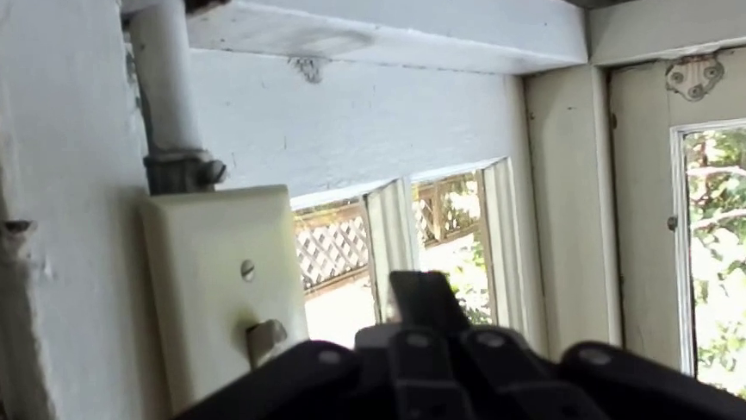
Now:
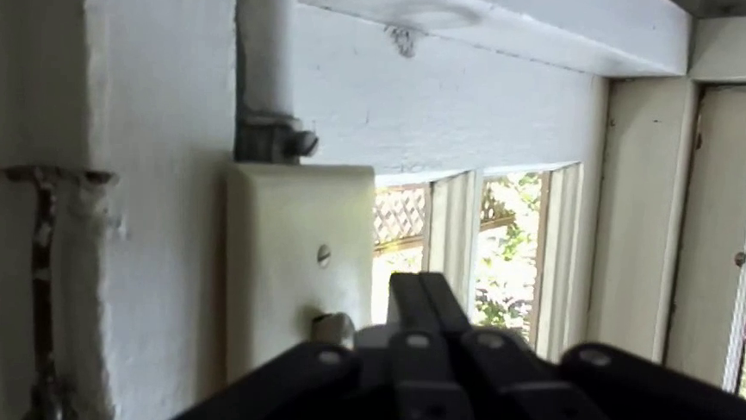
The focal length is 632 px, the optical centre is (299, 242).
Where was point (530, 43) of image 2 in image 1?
[430, 54]
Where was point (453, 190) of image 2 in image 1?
[385, 199]
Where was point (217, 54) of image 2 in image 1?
[116, 104]
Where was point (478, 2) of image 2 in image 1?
[361, 24]
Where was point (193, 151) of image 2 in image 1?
[106, 192]
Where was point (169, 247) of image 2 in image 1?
[96, 282]
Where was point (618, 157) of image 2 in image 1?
[543, 147]
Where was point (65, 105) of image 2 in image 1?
out of view
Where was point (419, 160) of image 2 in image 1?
[343, 176]
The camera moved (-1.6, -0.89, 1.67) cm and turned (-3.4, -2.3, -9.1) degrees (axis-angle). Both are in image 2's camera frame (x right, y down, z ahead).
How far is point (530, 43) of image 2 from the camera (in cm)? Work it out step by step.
Match in image 1: (430, 54)
Lens distortion: small
With the camera's turn undone = (430, 54) rotated by (3.4, 2.3, 9.1) degrees = (491, 36)
Shift in x = 491 - 530 = -39 px
Pixels from centre = 491 - 299 = 192 px
Depth = (focal length * move right - pixels from centre * move ahead) / shift = (632 * (-1.6) - 192 * 1.67) / (-39) = (-1011.2 - 320.64) / (-39) = -1331.84 / (-39) = 34.1 cm
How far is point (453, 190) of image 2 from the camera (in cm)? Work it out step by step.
Match in image 1: (385, 199)
Lens distortion: small
With the camera's turn undone = (385, 199) rotated by (3.4, 2.3, 9.1) degrees = (420, 177)
Shift in x = 420 - 453 = -33 px
Pixels from centre = 420 - 299 = 121 px
Depth = (focal length * move right - pixels from centre * move ahead) / shift = (632 * (-1.6) - 121 * 1.67) / (-33) = (-1011.2 - 202.07) / (-33) = -1213.27 / (-33) = 36.8 cm
